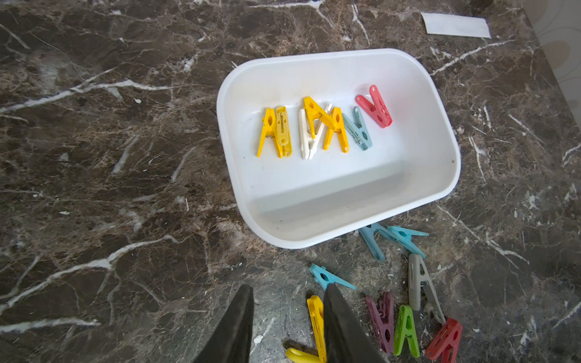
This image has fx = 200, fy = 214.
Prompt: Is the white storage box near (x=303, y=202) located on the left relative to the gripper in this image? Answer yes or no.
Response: no

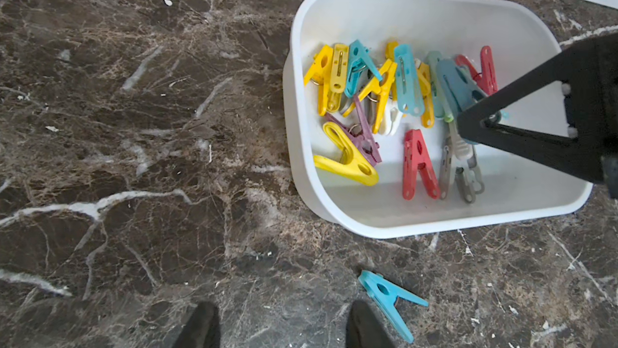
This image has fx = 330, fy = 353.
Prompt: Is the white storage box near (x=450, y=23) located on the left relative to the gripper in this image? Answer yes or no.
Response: no

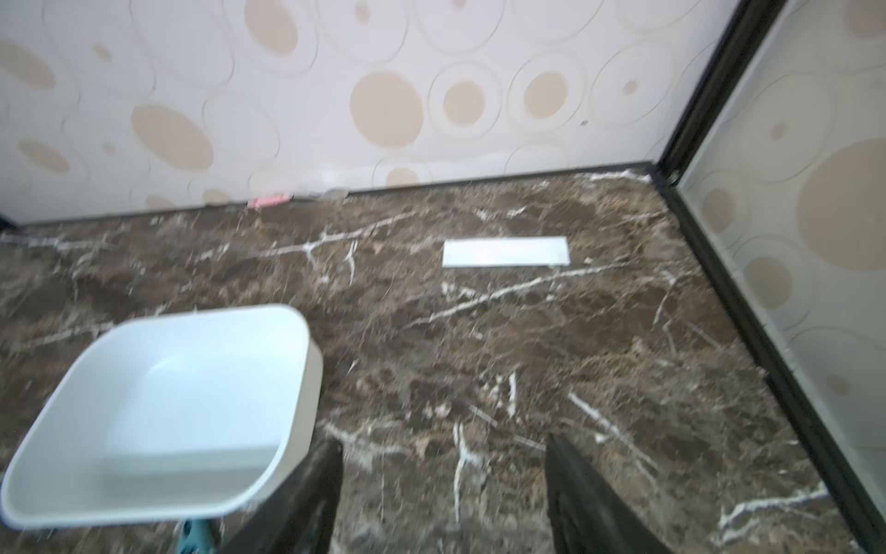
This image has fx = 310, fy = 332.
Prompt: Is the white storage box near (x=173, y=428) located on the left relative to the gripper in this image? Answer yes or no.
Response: yes

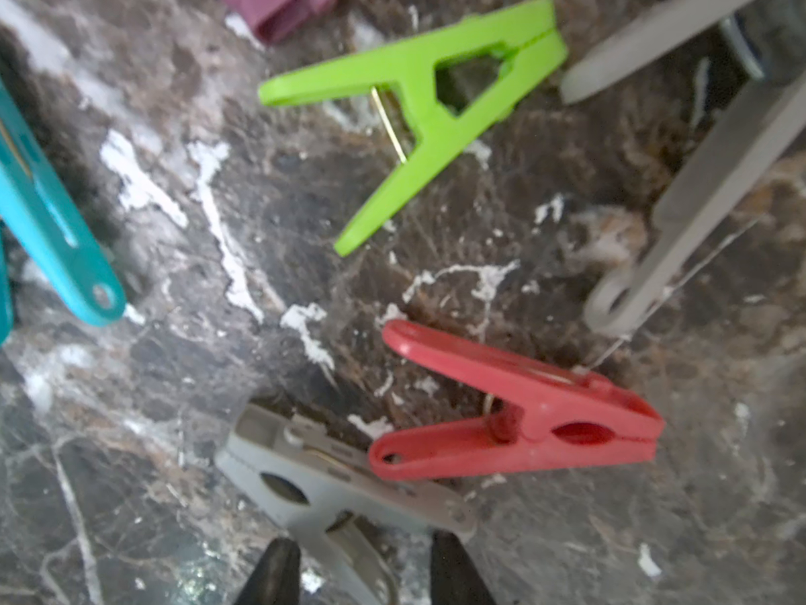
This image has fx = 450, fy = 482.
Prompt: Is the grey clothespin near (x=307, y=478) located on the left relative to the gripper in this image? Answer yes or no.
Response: yes

